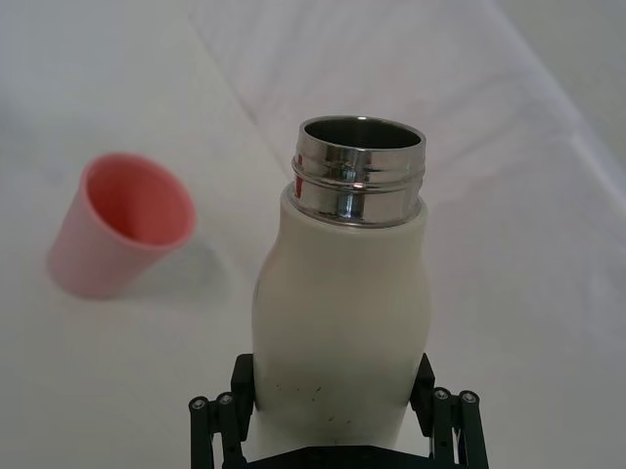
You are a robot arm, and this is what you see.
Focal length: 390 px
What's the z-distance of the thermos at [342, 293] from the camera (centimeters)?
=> Estimated at 11.7 cm.
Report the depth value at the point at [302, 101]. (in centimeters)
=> Somewhere near 49.1 cm.
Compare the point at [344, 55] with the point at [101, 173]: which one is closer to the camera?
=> It's the point at [101, 173].
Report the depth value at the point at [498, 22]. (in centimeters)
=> Roughly 36.4 cm.
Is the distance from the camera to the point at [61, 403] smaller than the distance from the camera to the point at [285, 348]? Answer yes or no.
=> No.
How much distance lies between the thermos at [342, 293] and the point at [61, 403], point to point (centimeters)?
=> Close to 19.3 cm.
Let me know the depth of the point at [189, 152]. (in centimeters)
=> 40.8 cm.
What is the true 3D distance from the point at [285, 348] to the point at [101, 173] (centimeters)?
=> roughly 16.2 cm
